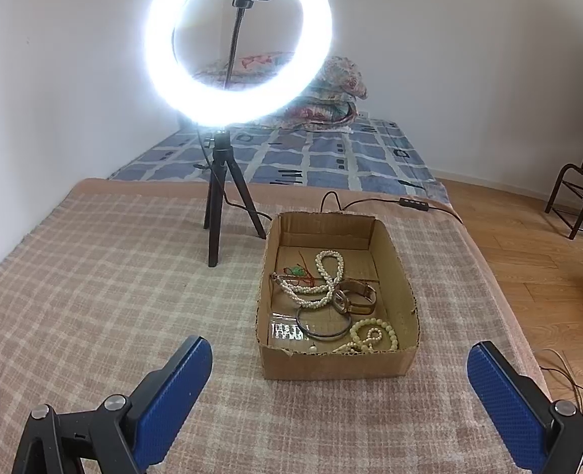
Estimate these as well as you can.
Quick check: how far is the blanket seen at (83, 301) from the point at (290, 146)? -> Close to 838 mm.
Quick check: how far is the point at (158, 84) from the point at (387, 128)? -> Close to 1272 mm.
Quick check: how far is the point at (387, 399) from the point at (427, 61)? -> Close to 1707 mm.
